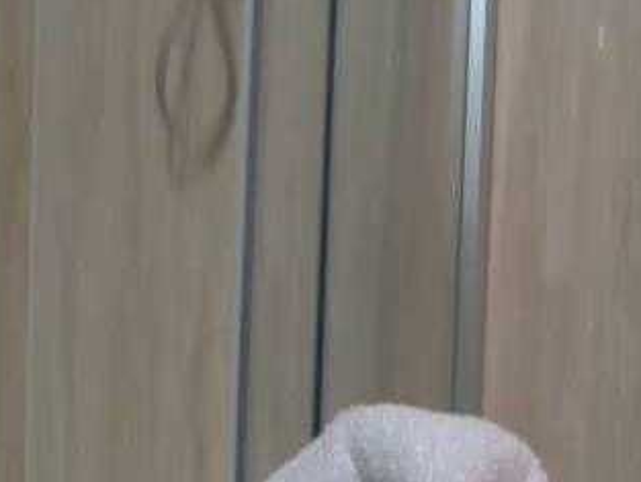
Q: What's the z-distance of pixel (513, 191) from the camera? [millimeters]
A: 815 mm
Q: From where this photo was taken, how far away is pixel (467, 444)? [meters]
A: 0.199 m
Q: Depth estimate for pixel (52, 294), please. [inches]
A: 44.9 in
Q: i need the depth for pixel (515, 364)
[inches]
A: 31.0 in
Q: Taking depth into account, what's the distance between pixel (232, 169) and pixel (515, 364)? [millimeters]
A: 452 mm
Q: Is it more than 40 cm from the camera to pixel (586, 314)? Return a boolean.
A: True
